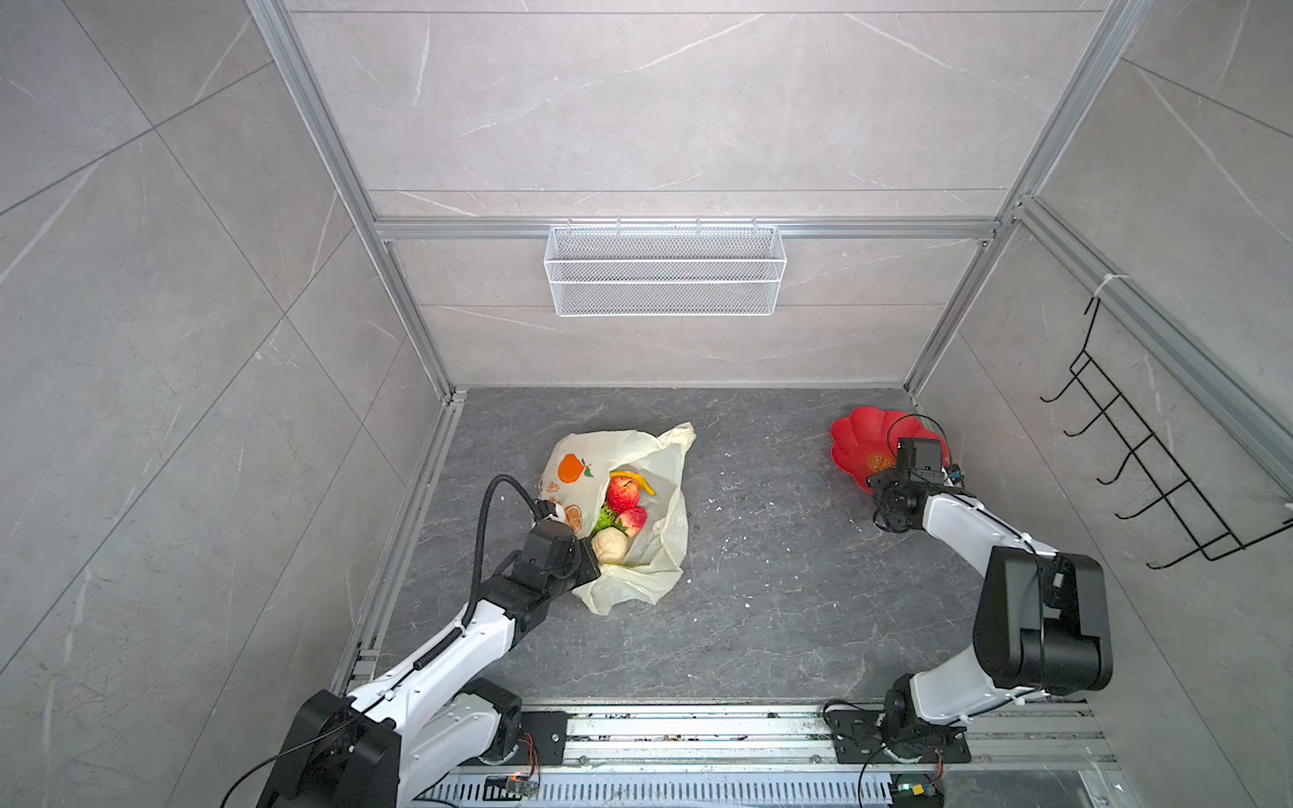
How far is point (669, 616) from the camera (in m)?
0.875
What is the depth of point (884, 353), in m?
1.194
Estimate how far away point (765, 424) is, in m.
1.159
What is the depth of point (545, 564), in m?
0.659
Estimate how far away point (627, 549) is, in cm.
93.1
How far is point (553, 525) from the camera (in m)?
0.685
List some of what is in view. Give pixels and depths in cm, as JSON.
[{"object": "white wire mesh basket", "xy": [632, 277], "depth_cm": 95.4}, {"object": "black wire hook rack", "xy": [1128, 425], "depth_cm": 72.0}]
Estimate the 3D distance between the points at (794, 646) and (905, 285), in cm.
77.6
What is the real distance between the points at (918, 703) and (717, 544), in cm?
41.5
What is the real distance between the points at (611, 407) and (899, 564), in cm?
70.2
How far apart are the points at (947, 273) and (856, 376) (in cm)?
30.5
